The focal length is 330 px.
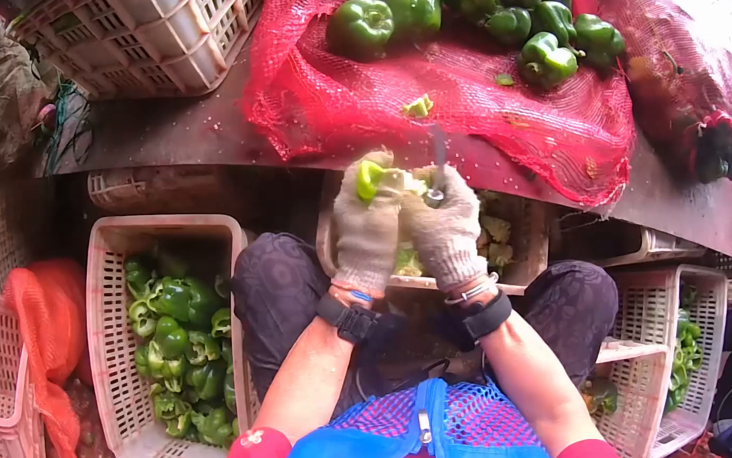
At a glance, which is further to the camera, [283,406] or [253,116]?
[253,116]

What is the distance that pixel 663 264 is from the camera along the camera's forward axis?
0.531 m

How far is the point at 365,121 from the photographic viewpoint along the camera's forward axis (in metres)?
0.356

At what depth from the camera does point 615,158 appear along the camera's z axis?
14.50 inches

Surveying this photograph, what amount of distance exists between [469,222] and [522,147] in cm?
19.2

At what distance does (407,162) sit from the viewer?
408mm

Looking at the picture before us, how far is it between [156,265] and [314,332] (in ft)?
1.486

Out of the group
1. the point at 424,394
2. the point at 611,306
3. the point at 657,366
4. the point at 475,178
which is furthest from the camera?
the point at 657,366

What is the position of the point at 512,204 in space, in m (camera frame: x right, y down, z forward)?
(0.266, -0.050, 0.549)

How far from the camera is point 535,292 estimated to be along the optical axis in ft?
1.328

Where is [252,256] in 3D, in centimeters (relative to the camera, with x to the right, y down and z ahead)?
(-11.3, 2.4, 30.7)

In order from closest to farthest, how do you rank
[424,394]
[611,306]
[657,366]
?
[424,394]
[611,306]
[657,366]

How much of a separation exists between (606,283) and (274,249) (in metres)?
0.382

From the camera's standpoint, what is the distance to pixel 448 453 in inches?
7.23

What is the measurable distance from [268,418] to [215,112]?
0.398 meters

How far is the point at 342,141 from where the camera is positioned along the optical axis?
0.397 m

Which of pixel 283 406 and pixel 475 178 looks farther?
pixel 475 178

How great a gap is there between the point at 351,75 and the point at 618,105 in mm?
435

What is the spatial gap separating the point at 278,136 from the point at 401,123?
15.0 cm

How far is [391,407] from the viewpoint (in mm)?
250

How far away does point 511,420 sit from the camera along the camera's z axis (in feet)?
0.712

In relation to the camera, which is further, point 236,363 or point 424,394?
point 236,363

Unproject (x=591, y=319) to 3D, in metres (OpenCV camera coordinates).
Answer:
(0.262, 0.099, 0.300)
